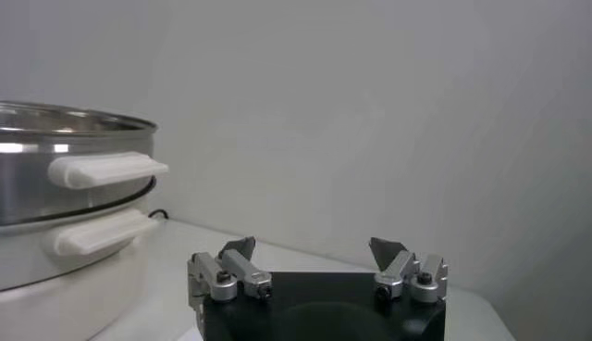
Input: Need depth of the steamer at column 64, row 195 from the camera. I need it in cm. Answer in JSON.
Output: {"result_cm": 24.8}
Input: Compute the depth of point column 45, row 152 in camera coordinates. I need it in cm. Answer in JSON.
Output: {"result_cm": 23.2}
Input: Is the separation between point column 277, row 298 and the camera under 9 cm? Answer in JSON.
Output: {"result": false}
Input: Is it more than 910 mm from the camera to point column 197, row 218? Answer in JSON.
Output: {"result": false}
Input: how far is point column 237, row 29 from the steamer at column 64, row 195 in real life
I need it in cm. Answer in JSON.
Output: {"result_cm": 42.0}
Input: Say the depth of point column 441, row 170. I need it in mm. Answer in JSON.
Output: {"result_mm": 501}
